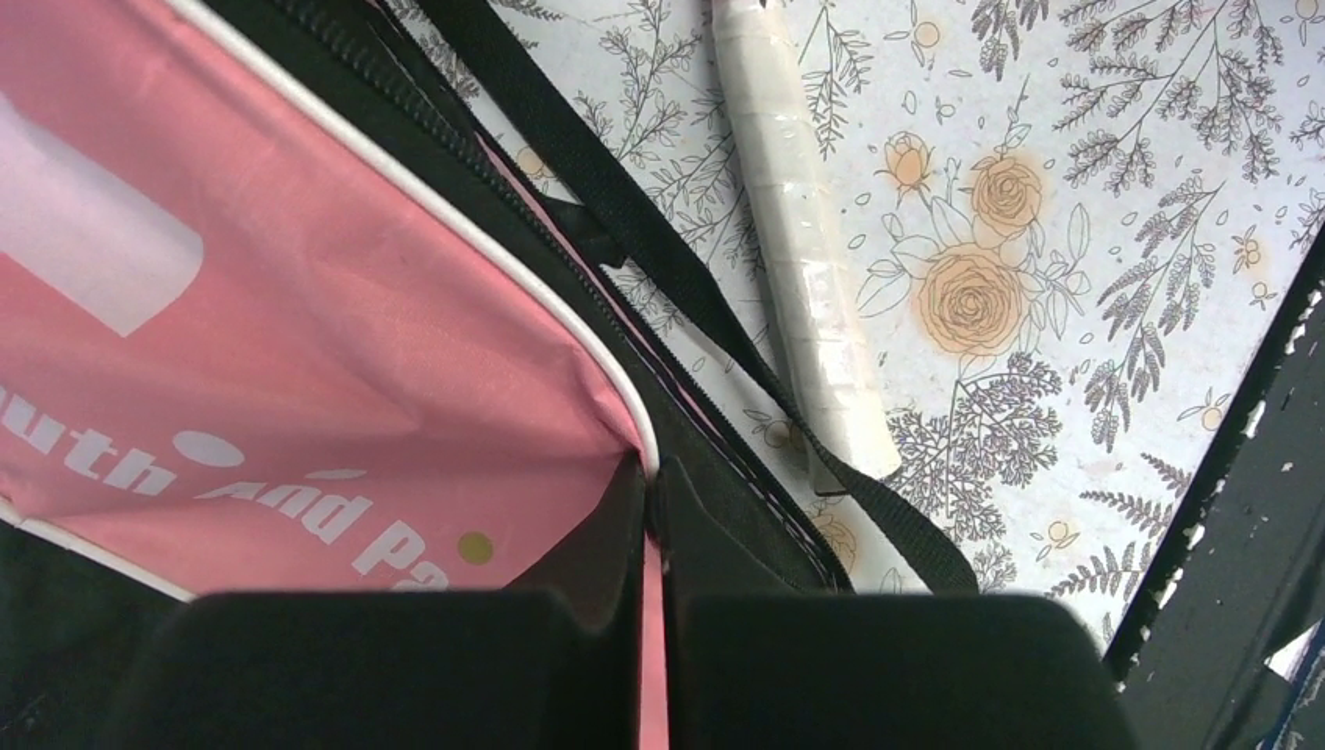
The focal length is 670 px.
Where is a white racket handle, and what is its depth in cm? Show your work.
Pixel: (825, 344)
Edges: (762, 247), (838, 229)
Size in pixels = sqrt((838 - 762)**2 + (247 - 229)**2) = 78 px
Real size ~ 2.5 cm
Distance = focal length * real size / size in pixels = 670 * 2.5 / 78 = 21.5 cm
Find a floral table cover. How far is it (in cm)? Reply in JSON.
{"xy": [1074, 144], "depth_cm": 24.6}
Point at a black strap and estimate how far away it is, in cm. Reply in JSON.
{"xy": [544, 117], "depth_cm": 23.1}
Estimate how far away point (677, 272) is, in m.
0.233
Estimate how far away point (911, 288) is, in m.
0.242
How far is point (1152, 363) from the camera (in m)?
0.248
